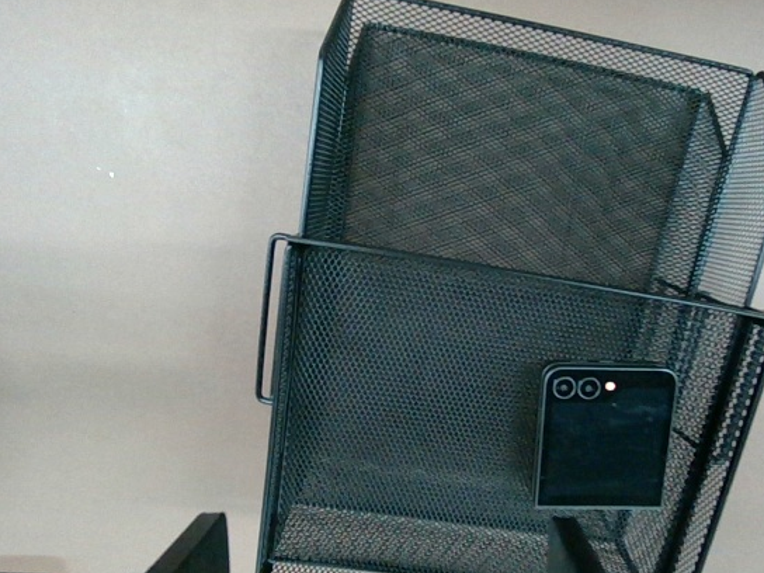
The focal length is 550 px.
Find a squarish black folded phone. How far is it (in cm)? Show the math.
Location: (607, 437)
Edge pixels: (539, 434), (669, 443)
Size in the image = √((669 - 539)² + (443 - 434)²) = 130 px
Physical size ≈ 7.2 cm
Depth = focal length × physical size / size in the image = 550 × 7.2 / 130 = 30.5 cm
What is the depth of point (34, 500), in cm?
44.1
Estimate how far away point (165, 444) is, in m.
0.433
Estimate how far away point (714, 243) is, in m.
0.335
